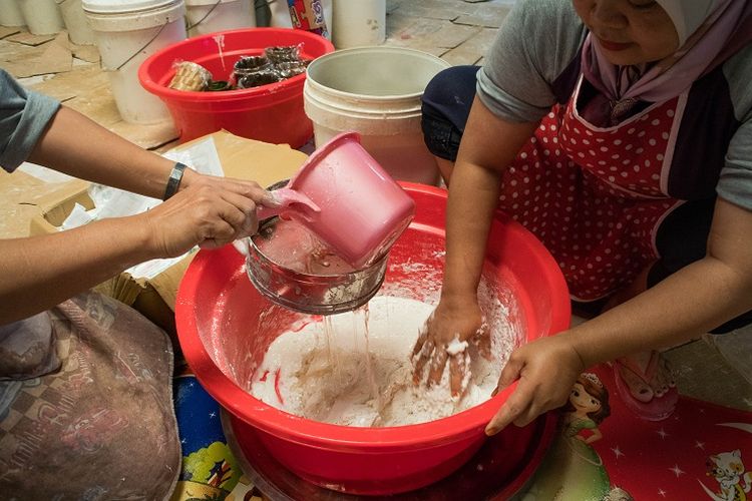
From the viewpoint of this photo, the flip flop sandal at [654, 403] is 1.28 m away.
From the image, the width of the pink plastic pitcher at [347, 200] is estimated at 0.15 m.
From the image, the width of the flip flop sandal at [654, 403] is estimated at 0.09 m.
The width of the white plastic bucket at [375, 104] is 0.33 m.
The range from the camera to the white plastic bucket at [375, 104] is 1.52 m.
